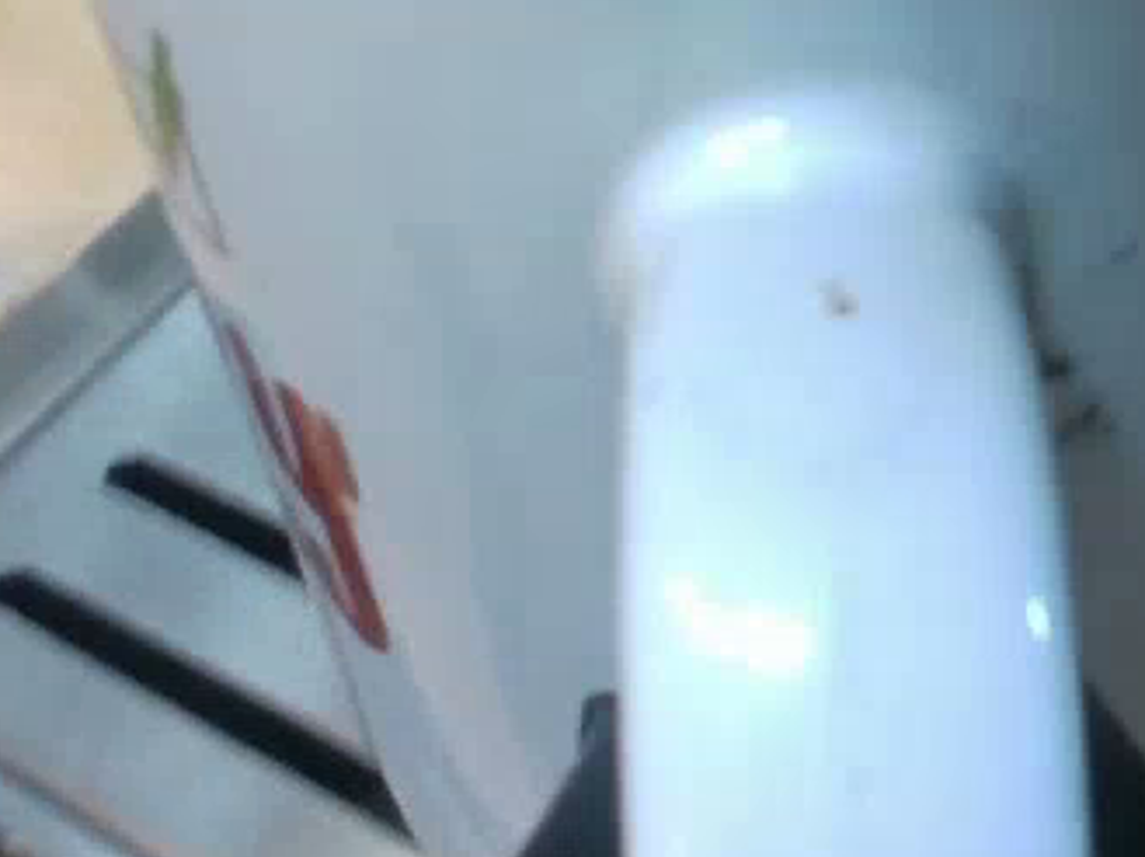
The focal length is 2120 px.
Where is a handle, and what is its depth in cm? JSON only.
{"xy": [854, 799], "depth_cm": 7.3}
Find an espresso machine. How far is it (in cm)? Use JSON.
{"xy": [50, 809], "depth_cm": 18.5}
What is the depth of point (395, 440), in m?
0.12
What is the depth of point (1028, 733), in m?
0.08
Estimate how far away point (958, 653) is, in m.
0.08
